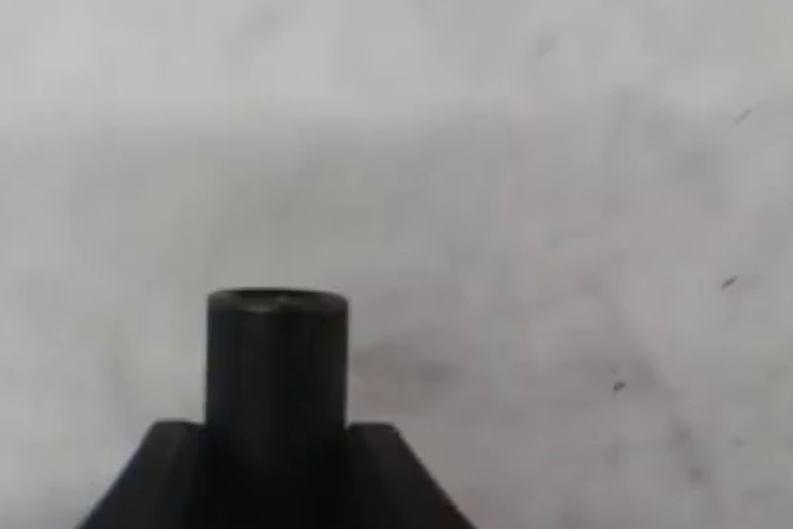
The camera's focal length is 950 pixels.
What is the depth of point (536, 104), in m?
0.169
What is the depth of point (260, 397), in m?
0.108
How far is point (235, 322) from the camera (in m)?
0.111
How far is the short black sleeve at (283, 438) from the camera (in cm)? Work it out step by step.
True span ≈ 1.6 cm
Edges: (206, 436), (343, 440)
Span in the image = √((343 − 206)² + (440 − 436)²) = 137 px
Depth = focal length × true span ÷ span in the image = 950 × 1.6 ÷ 137 = 11.1 cm
